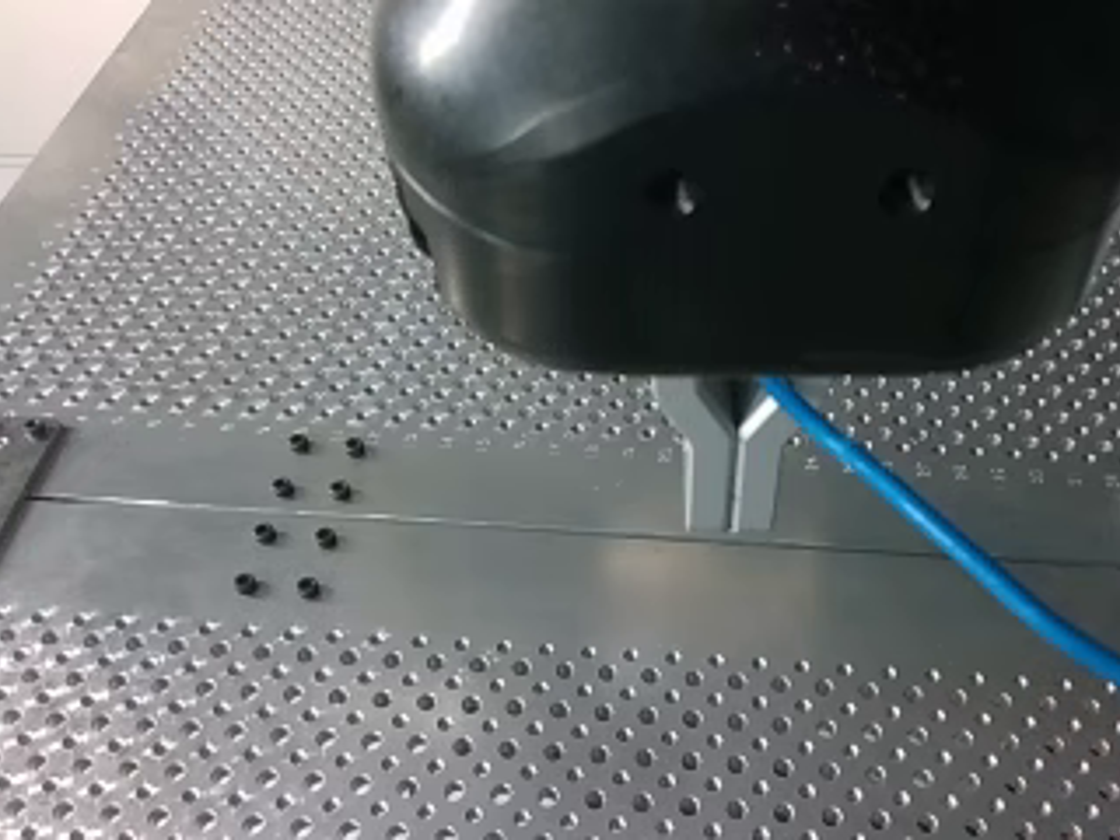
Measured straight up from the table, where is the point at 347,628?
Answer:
0mm
